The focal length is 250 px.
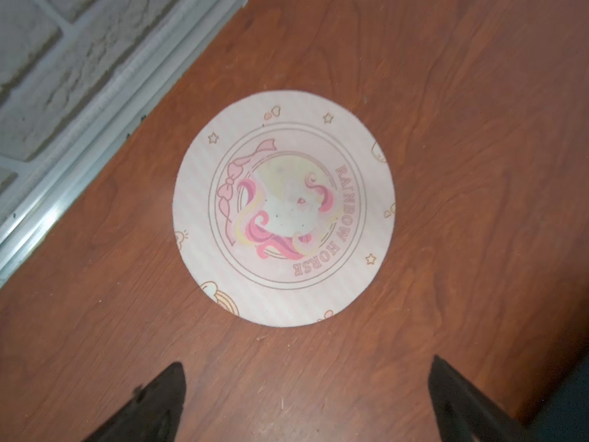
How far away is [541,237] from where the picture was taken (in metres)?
0.202

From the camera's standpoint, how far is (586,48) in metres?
0.219

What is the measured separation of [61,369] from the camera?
0.194 meters

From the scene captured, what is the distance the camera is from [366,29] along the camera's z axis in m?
0.220

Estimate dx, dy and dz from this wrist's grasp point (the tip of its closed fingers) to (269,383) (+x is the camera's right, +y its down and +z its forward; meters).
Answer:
(-0.025, 0.066, 0.098)

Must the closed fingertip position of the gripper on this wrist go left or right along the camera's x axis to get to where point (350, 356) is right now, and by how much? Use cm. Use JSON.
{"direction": "right", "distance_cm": 3.9}

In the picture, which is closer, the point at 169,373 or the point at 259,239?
the point at 169,373

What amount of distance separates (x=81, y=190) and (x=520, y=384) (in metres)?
0.388

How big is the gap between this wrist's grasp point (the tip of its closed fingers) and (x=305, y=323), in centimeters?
10.3

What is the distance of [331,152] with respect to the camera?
20.7 cm

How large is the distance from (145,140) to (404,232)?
0.226 m

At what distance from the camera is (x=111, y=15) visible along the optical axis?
195 mm

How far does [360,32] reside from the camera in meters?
0.220

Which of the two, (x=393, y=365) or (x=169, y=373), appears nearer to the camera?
(x=169, y=373)

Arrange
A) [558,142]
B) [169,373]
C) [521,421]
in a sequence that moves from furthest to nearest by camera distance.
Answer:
1. [558,142]
2. [521,421]
3. [169,373]

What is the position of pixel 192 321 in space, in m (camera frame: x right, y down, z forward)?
(-0.079, 0.073, 0.197)

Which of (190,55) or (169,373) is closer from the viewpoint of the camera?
(169,373)

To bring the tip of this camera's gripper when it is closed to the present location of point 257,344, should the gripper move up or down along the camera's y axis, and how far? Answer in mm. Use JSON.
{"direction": "down", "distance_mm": 38}

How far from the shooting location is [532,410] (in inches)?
7.38

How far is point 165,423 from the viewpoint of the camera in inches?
3.20

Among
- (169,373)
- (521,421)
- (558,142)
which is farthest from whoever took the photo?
(558,142)

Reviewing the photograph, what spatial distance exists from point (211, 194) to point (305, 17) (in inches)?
6.59

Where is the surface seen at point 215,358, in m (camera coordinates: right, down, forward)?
(-0.060, 0.100, 0.194)

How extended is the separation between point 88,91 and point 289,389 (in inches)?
10.70

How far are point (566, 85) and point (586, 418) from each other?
255 mm

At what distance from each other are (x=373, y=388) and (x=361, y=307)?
2.34 inches

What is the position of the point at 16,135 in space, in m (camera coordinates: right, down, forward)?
(-0.204, -0.059, 0.198)
